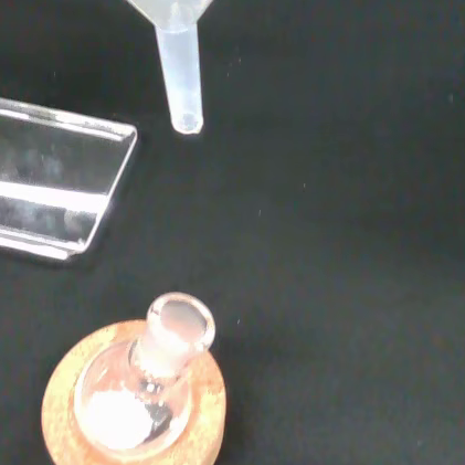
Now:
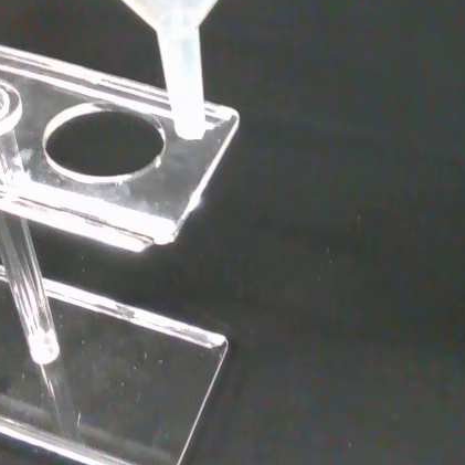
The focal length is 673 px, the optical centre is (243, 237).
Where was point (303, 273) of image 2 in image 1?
[212, 71]
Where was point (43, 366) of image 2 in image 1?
out of view
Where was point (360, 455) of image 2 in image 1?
[269, 218]
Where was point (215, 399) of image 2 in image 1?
[126, 182]
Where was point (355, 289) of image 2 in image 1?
[264, 83]
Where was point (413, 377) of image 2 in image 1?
[320, 152]
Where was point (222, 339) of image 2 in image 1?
[131, 130]
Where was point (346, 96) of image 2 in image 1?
out of view
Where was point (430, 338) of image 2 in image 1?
[337, 119]
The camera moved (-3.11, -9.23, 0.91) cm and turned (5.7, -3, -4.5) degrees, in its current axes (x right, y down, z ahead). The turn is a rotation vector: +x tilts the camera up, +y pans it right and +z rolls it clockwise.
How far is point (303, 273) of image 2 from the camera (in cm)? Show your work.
In image 1: (212, 71)
Lens distortion: small
Corrected for the turn = (212, 71) rotated by (-5.7, 3, 4.5) degrees = (258, 140)
Shift in y = 140 - 273 = -133 px
Pixels from centre = 140 - 237 = -97 px
Depth = (focal length * move down - pixels from centre * move ahead) / shift = (673 * (-9.23) - (-97) * 0.91) / (-133) = (-6211.79 - (-88.27)) / (-133) = -6123.52 / (-133) = 46.0 cm
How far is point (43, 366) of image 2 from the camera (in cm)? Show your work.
In image 1: out of view, so can't triangulate
Estimated depth: about 40.2 cm
